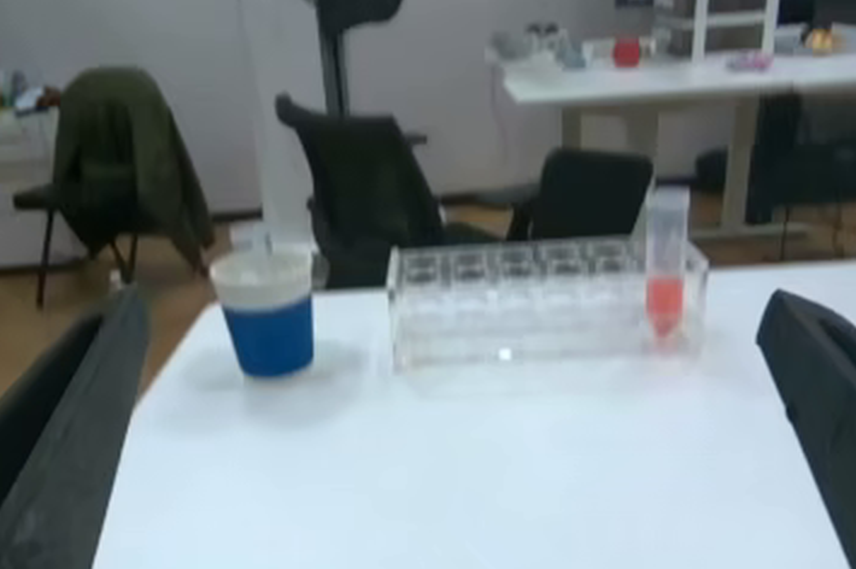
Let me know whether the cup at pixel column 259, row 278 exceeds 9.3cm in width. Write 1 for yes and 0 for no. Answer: 0
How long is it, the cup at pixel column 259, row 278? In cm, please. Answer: I'd guess 9.8cm.
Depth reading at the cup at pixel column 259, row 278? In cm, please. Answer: Approximately 60.8cm.
